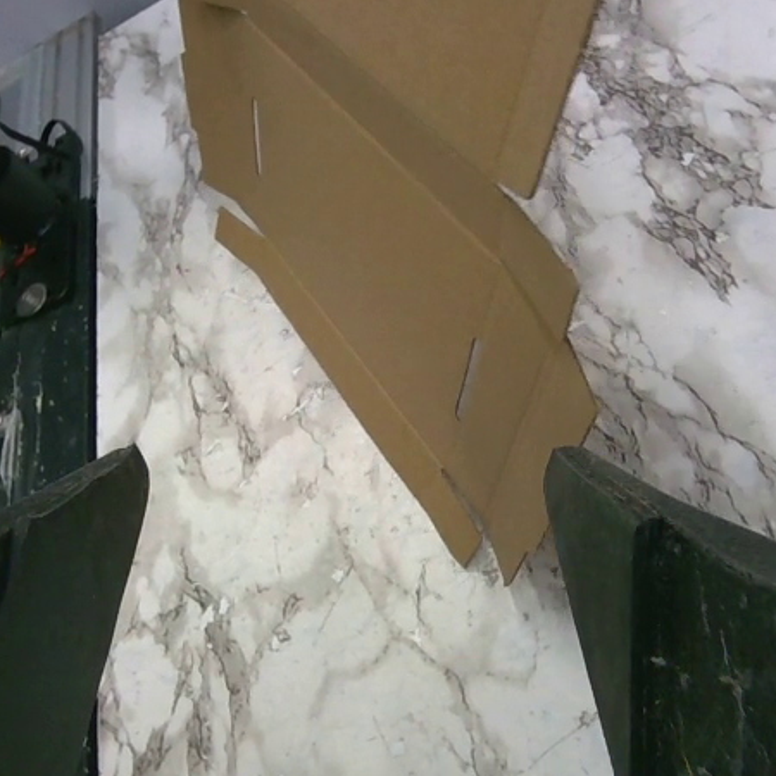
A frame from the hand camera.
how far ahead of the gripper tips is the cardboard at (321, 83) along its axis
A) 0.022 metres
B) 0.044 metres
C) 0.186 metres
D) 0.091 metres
C
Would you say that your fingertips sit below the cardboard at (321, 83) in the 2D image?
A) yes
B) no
A
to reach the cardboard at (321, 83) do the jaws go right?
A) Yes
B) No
B
